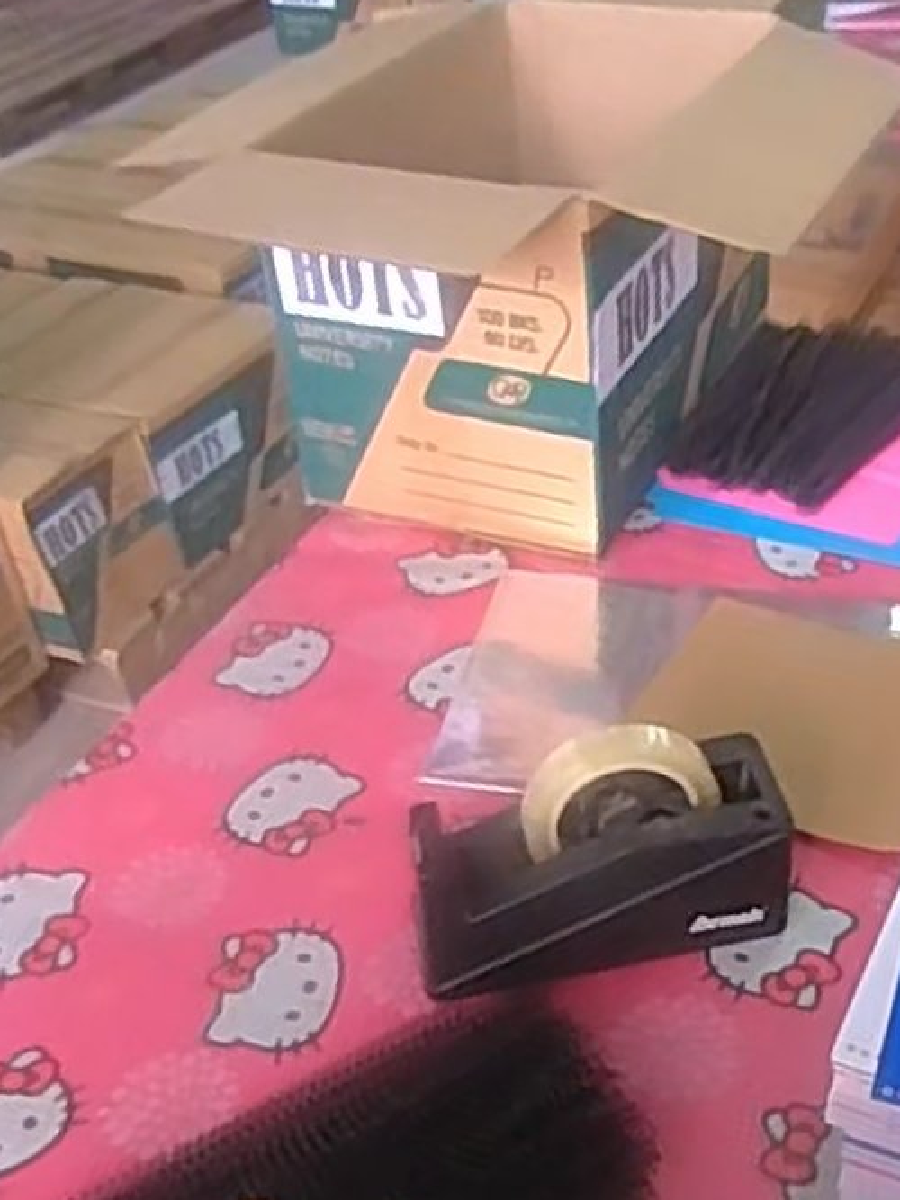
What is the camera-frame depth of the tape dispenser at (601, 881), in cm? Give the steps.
Edges: (418, 891), (791, 814)
Actual size across the line of sight ≈ 20.5 cm
Size in the image = √((791 - 418)² + (891 - 814)²) = 381 px
Focal length ≈ 1360 px
Distance from the camera = focal length × actual size / size in the image = 1360 × 20.5 / 381 = 73.2 cm
